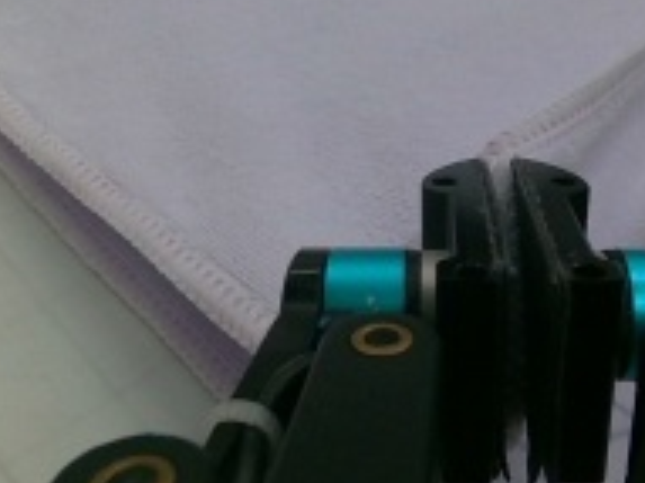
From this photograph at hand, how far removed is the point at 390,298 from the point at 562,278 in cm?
1.9

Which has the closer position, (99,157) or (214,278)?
(214,278)

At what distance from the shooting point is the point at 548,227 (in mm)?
82

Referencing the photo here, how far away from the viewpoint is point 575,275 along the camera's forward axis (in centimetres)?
7.4

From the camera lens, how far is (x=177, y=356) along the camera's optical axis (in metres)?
0.140

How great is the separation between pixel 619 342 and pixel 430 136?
119mm

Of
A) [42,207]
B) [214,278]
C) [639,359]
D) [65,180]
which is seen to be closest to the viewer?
[639,359]

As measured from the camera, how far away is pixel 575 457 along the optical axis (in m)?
0.077

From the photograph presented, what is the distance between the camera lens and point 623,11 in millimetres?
248

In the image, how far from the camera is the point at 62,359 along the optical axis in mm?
143

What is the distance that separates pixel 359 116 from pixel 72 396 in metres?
0.095

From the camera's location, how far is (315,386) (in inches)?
2.56

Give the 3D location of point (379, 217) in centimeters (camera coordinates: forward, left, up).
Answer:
(16.7, -1.3, 0.6)

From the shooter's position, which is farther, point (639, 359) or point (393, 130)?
point (393, 130)

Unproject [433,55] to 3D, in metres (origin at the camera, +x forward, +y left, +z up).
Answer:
(0.212, -0.033, 0.055)

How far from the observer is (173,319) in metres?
0.136

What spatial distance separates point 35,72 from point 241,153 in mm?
56

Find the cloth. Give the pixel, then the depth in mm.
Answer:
(352, 1), 225 mm
